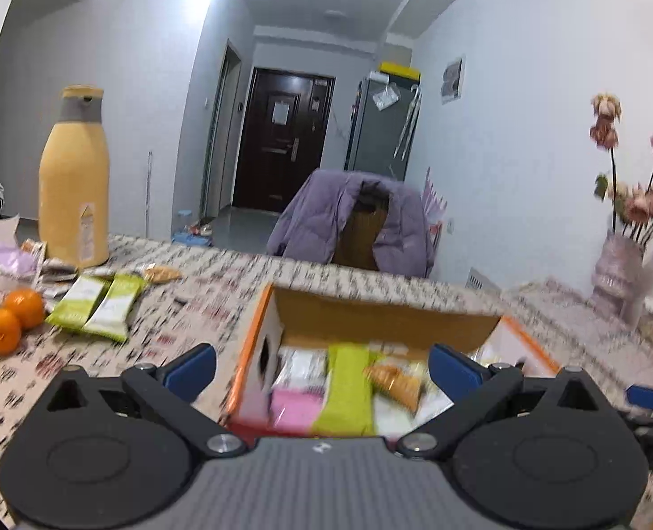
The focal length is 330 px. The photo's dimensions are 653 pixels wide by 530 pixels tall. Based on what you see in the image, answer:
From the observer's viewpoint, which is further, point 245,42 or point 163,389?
point 245,42

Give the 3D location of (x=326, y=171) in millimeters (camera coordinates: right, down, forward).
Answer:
(2, -354, 1237)

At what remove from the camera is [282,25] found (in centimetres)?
360.6

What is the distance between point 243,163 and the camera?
4.500 meters

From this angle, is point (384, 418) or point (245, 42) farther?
point (245, 42)

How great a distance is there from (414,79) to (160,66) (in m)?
2.326

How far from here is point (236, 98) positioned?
12.396 ft

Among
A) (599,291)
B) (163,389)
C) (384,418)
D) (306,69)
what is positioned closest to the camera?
(163,389)

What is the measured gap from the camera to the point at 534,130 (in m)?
1.151

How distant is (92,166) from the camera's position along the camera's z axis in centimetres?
42.3

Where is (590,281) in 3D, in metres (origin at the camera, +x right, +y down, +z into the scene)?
(0.834, 0.051, 0.814)

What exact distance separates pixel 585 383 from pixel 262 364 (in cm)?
26.9

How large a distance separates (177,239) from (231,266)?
2.273 meters

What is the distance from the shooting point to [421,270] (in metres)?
1.262

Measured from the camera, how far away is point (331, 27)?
11.459 ft

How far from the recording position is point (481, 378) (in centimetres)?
9.4

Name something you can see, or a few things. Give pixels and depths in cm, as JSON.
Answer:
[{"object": "yellow bottle", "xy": [73, 181], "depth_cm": 40.2}, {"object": "table", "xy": [219, 279], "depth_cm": 54.5}]

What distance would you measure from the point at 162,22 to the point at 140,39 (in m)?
0.234
